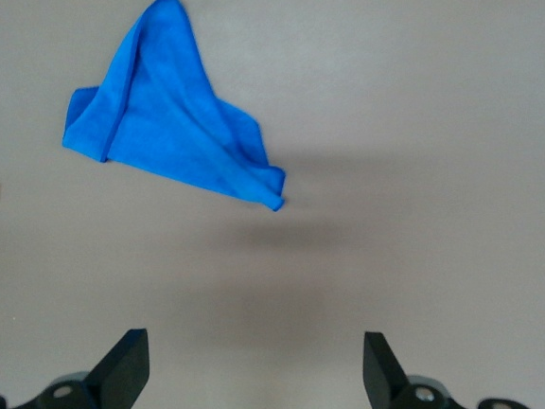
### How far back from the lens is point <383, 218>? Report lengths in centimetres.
49.0 centimetres

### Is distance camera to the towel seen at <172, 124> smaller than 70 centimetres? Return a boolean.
true

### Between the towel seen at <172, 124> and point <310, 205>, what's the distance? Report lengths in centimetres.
20.4 centimetres

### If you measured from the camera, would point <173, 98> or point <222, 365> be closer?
point <173, 98>

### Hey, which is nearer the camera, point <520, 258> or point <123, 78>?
point <123, 78>

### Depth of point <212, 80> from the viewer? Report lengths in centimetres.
44.6 centimetres

